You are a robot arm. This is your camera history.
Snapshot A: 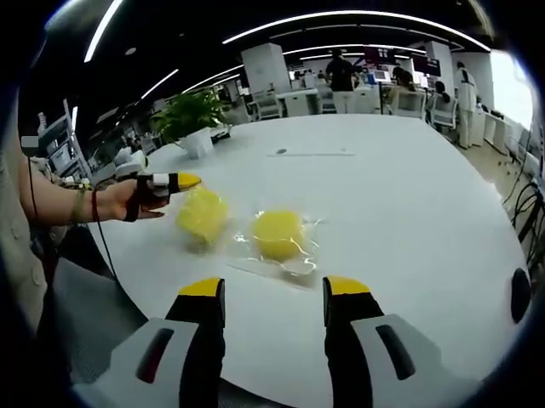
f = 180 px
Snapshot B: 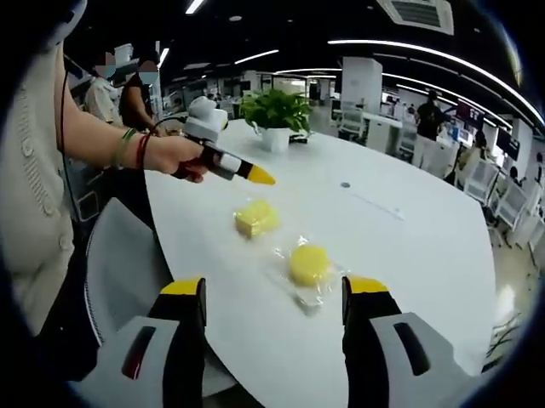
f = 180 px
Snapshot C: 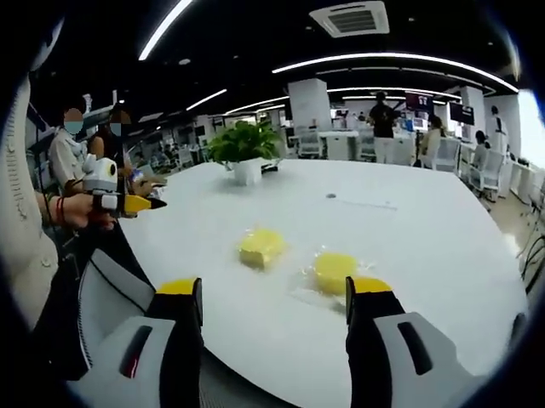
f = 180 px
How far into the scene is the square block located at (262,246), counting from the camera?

Approx. 37.7 centimeters.

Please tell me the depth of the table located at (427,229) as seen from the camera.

Approx. 35.7 centimeters.

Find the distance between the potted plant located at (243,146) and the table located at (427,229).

Approx. 78.1 centimeters.

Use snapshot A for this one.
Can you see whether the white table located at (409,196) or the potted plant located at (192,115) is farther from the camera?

The potted plant.

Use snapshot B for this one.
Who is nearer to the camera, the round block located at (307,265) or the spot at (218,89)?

The round block located at (307,265).

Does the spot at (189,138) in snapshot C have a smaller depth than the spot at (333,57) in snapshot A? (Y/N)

N.

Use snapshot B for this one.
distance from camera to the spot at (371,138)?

Approx. 271.0 centimeters.

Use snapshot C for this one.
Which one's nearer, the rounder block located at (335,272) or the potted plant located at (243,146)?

The rounder block.

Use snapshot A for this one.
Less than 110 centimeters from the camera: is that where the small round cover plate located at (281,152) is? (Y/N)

Y.

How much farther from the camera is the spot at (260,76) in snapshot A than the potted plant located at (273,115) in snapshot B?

364.7 centimeters.

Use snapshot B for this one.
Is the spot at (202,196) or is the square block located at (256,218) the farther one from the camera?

The spot at (202,196).

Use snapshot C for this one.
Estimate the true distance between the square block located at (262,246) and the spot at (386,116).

Approx. 286.0 centimeters.

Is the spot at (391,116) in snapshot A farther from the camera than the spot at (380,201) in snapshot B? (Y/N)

Y.

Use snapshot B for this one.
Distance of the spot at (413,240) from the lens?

Approx. 37.7 centimeters.

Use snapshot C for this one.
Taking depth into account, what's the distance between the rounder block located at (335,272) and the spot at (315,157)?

Approx. 330.3 centimeters.

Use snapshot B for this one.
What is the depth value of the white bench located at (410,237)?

Approx. 38.5 centimeters.

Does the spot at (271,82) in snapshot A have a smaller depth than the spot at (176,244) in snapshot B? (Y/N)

N.

